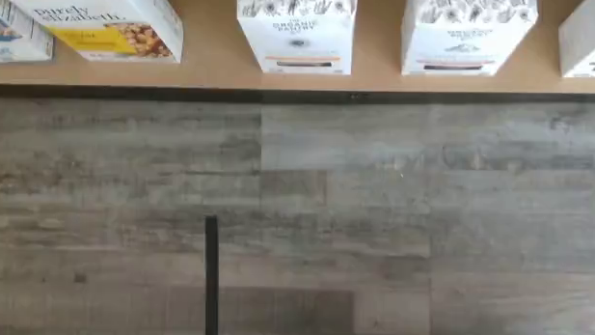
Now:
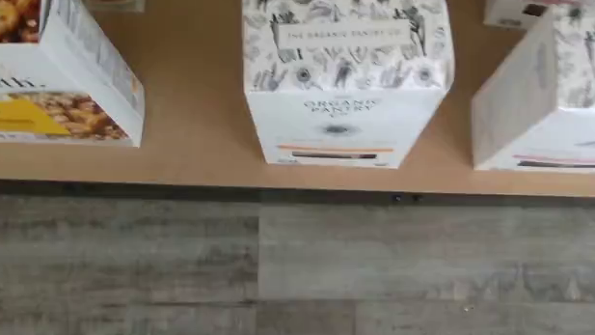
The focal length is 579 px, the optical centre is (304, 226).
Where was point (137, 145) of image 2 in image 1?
[178, 61]
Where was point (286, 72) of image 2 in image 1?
[261, 6]
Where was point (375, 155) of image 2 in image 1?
[330, 63]
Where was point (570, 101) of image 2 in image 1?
[423, 20]
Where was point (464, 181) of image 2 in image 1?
[396, 82]
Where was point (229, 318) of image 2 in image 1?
[242, 182]
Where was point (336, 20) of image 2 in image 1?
out of view
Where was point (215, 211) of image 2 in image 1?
[232, 111]
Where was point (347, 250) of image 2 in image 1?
[322, 136]
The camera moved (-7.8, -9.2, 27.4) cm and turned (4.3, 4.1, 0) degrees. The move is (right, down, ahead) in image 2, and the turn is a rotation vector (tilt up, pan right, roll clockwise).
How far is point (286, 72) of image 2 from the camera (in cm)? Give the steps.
In image 1: (261, 6)
Lens distortion: small
Without the rotation = (261, 6) rotated by (-4.3, -4.1, 0) degrees = (221, 53)
Parallax in x = 221 − 286 = -65 px
Pixels from centre = 221 − 304 = -83 px
Depth = (focal length × move right − pixels from centre × move ahead) ÷ parallax = (579 × (-7.8) − (-83) × 27.4) ÷ (-65) = (-4516.2 − (-2274.2)) ÷ (-65) = -2242 ÷ (-65) = 34.5 cm
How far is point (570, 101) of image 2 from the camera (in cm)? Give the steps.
In image 1: (423, 20)
Lens distortion: small
Without the rotation = (423, 20) rotated by (-4.3, -4.1, 0) degrees = (378, 70)
Parallax in x = 378 − 570 = -192 px
Pixels from centre = 378 − 304 = 74 px
Depth = (focal length × move right − pixels from centre × move ahead) ÷ parallax = (579 × (-7.8) − 74 × 27.4) ÷ (-192) = (-4516.2 − 2027.6) ÷ (-192) = -6543.8 ÷ (-192) = 34.1 cm
